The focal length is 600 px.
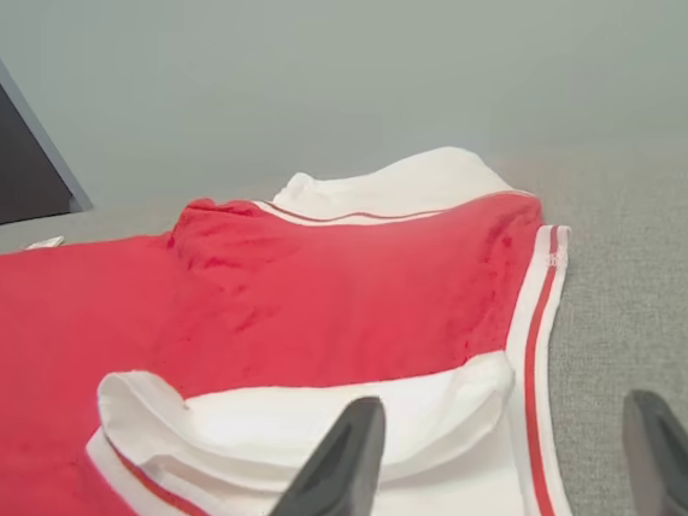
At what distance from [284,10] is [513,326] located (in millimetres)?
604

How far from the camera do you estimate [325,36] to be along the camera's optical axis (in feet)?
2.371

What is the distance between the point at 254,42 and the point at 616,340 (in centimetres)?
66.0

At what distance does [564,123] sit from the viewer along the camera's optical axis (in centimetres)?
65.8

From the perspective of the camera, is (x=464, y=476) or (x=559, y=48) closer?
(x=464, y=476)

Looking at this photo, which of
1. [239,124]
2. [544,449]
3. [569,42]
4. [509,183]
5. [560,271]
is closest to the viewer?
[544,449]

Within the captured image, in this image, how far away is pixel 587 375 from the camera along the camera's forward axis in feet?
0.574

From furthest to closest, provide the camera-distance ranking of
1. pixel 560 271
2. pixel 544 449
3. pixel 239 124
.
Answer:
pixel 239 124 > pixel 560 271 > pixel 544 449

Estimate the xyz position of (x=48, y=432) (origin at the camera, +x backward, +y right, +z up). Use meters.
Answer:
(-0.268, -0.118, -0.072)

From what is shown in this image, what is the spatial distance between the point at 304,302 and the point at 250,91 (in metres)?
0.570

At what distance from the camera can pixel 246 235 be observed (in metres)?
0.337

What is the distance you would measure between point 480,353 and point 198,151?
733mm

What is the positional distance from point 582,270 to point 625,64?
0.471 metres

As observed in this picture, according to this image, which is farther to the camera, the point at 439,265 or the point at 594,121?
the point at 594,121

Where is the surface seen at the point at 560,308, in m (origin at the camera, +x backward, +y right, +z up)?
(-0.209, 0.078, -0.017)

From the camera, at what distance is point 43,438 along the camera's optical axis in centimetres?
26.6

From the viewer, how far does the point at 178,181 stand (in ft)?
3.008

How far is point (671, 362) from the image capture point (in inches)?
6.63

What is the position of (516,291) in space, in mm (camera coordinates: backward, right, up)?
(-225, 66, -12)

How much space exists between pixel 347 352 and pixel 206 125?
66.8 cm

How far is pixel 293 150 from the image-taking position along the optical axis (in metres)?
0.817

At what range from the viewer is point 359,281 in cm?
27.4

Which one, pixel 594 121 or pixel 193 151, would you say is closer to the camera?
pixel 594 121
